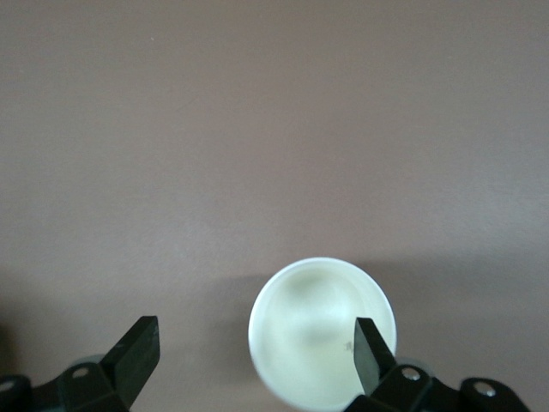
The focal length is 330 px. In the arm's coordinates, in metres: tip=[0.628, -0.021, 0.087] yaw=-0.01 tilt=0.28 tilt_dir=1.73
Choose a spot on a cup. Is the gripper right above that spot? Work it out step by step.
Cup: at (307, 308)
Going straight down, the gripper lands at: (261, 327)
Offset right in the image ≈ 0.028 m
Offset up in the image ≈ 0.007 m
Image right, in the arm's axes = (cos(yaw), sin(yaw)) = (cos(-0.01), sin(-0.01)) = (1.000, -0.010)
Image up, in the arm's axes = (-sin(yaw), cos(yaw)) = (0.010, 1.000)
Move = offset right × image right + offset up × image up = 0.028 × (1.000, -0.010) + 0.007 × (0.010, 1.000) = (0.028, 0.007) m
Target = tip + move = (0.628, -0.021) + (0.028, 0.007) = (0.656, -0.014) m
Distance to move = √(0.028² + 0.007²) = 0.029 m
Lined up (within 0.02 m)? 0.029 ≥ 0.02, so no
